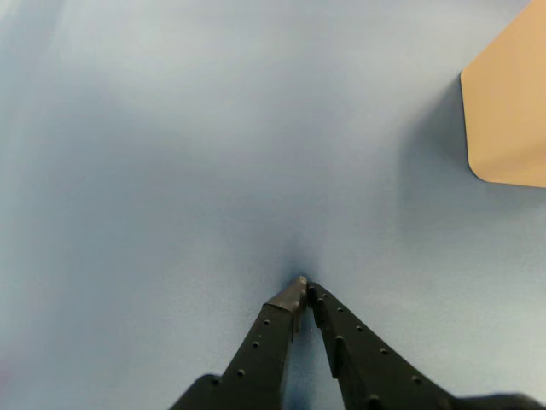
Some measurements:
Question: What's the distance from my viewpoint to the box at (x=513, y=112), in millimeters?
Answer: approx. 121 millimeters

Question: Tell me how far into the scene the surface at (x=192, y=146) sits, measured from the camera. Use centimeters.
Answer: approx. 16.3 centimeters

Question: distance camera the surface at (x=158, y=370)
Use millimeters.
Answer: approx. 141 millimeters

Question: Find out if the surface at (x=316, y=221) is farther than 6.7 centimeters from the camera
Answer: yep

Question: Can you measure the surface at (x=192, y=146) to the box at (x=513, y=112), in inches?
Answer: approx. 5.9 inches

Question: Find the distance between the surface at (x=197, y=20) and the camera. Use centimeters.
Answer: approx. 18.0 centimeters

